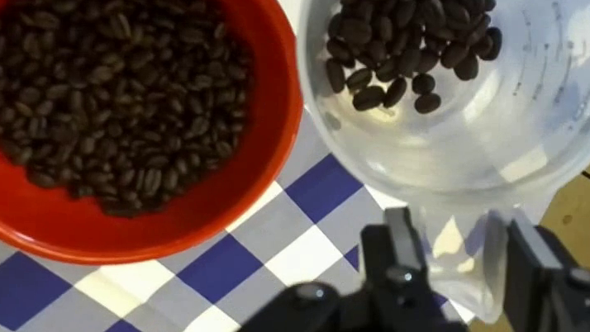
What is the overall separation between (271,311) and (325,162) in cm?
26.5

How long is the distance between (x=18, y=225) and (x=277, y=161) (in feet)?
0.392

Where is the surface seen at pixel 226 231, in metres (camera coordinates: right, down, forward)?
(-0.042, 0.040, 0.373)

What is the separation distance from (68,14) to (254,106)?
0.304 ft

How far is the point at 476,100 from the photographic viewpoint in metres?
0.221

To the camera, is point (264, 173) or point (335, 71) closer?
point (335, 71)

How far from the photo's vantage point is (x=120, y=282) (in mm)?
362

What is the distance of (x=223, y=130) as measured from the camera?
31.1 cm

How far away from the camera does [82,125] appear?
0.291 meters

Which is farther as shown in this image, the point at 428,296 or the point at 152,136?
the point at 152,136

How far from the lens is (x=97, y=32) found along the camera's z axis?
0.278 meters

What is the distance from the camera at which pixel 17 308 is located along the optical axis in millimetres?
346

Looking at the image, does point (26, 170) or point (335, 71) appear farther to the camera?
point (26, 170)

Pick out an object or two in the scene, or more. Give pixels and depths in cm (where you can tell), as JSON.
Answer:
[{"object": "red bowl", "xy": [9, 194], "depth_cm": 28.5}, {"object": "cup", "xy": [514, 132]}]

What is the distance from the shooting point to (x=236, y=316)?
40.7 cm

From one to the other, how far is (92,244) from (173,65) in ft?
0.306

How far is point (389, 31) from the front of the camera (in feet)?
0.707

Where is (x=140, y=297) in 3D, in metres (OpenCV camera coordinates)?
(-0.093, 0.080, 0.372)
